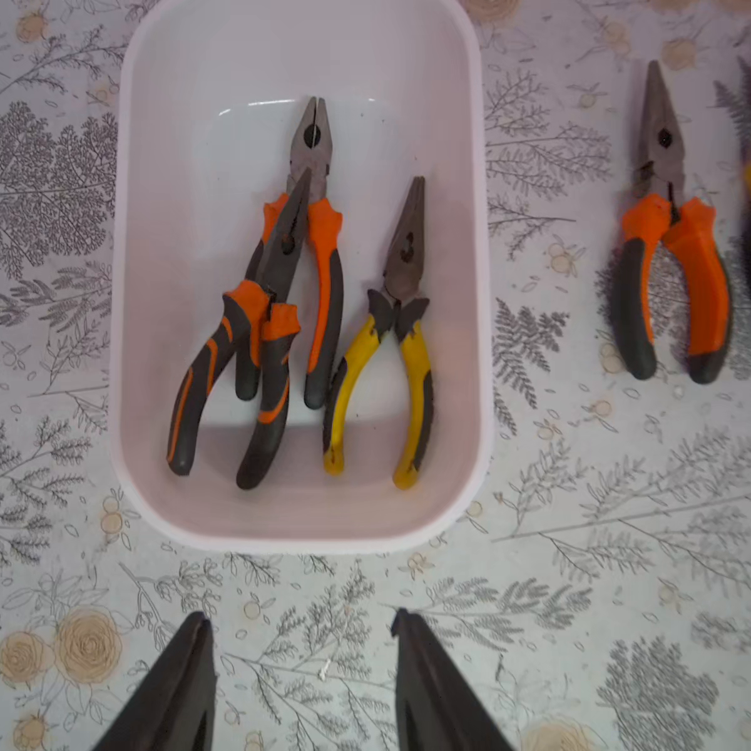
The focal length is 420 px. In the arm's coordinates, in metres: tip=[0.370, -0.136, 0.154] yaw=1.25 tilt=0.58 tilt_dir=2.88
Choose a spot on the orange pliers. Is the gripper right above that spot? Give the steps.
Orange pliers: pixel (653, 223)
Where the gripper would land: (324, 545)
Offset right in the image ≈ 0.172 m
Offset up in the image ≈ 0.146 m
Image right, in the arm's axes = (cos(yaw), sin(yaw)) = (cos(1.25), sin(1.25)) = (0.315, 0.949)
Image up, in the arm's axes = (-sin(yaw), cos(yaw)) = (-0.949, 0.315)
Move = offset right · image right + offset up · image up = 0.172 · (0.315, 0.949) + 0.146 · (-0.949, 0.315) = (-0.084, 0.209) m
Goal = tip + move = (0.370, -0.136) + (-0.084, 0.209) = (0.286, 0.073) m
Length of the move = √((-0.084)² + 0.209²) = 0.225 m
Lined up (within 0.02 m)? 0.225 ≥ 0.02, so no
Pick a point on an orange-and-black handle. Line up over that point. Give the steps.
Orange-and-black handle: pixel (245, 303)
Where the gripper would land: (324, 545)
Offset right in the image ≈ -0.040 m
Offset up in the image ≈ 0.104 m
Image right, in the arm's axes = (cos(yaw), sin(yaw)) = (cos(1.25), sin(1.25)) = (0.315, 0.949)
Image up, in the arm's axes = (-sin(yaw), cos(yaw)) = (-0.949, 0.315)
Move = offset right · image right + offset up · image up = -0.040 · (0.315, 0.949) + 0.104 · (-0.949, 0.315) = (-0.111, -0.005) m
Goal = tip + move = (0.370, -0.136) + (-0.111, -0.005) = (0.259, -0.141) m
Length of the move = √((-0.111)² + (-0.005)²) = 0.111 m
Lined up before moving (within 0.02 m)? 0.111 ≥ 0.02, so no
